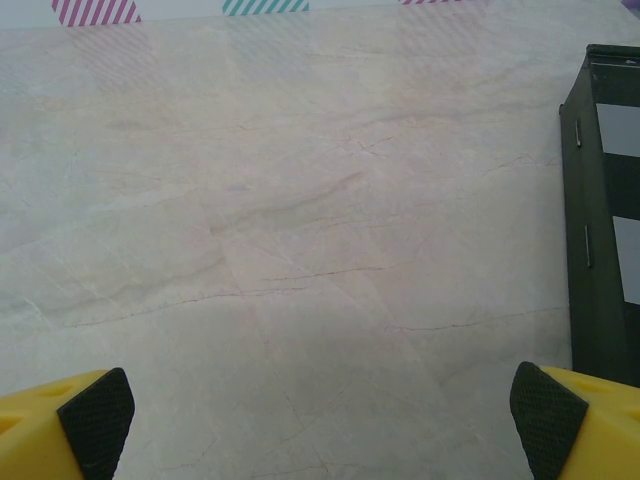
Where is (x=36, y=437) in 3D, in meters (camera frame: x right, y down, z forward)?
(-0.046, 0.033, 0.065)

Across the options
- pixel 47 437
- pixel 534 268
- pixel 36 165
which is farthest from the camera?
pixel 36 165

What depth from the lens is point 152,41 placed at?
0.375 m

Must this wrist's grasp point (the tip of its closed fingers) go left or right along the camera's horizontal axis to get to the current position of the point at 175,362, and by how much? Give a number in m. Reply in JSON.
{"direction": "left", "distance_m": 0.063}

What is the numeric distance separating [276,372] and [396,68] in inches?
9.97

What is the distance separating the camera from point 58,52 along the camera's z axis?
37.6 centimetres

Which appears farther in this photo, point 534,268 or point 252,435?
point 534,268

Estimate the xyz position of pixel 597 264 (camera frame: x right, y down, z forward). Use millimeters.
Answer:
(111, 9, 153)

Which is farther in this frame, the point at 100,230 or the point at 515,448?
the point at 100,230

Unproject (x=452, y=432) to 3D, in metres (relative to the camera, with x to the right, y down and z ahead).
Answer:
(0.051, 0.071, 0.145)

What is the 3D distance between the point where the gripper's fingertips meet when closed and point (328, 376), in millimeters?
72

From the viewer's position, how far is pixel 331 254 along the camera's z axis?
0.659ft

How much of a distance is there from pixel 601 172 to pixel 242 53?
29.2cm

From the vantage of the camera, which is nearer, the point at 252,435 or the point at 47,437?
the point at 47,437

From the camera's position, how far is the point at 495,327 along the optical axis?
0.556 feet

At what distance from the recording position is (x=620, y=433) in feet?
0.200

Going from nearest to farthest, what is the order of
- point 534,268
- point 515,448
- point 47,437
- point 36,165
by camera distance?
1. point 47,437
2. point 515,448
3. point 534,268
4. point 36,165

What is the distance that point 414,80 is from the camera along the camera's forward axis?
0.973 ft

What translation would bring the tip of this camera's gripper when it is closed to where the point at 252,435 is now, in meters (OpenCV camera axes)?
(-0.026, 0.040, 0.057)

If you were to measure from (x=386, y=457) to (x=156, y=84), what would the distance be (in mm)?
318

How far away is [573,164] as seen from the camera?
20.7 cm

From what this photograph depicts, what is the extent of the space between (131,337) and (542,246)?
7.97 inches

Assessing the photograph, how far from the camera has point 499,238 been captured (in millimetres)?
199

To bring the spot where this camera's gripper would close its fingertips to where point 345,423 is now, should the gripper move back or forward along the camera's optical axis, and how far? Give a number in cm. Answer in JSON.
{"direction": "forward", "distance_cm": 5.7}

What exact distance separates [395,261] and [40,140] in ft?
0.892

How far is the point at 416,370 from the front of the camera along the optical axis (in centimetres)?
16.1

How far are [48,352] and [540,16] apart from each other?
0.442m
